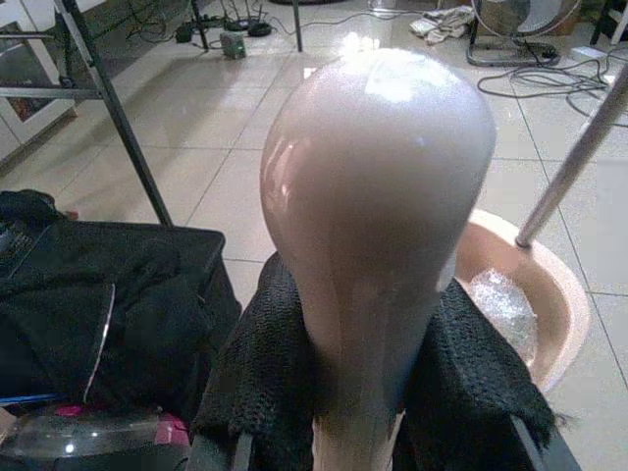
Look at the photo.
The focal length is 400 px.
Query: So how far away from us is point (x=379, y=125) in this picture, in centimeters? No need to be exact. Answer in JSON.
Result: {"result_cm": 6}
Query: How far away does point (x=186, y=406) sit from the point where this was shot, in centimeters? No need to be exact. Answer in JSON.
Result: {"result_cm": 67}
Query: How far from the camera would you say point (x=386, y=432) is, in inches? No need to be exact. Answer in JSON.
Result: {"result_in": 3}
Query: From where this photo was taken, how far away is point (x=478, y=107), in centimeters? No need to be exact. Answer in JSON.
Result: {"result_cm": 7}
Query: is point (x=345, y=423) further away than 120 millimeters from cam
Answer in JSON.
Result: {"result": false}
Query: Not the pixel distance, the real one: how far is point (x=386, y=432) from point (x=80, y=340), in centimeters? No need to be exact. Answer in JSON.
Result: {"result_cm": 57}
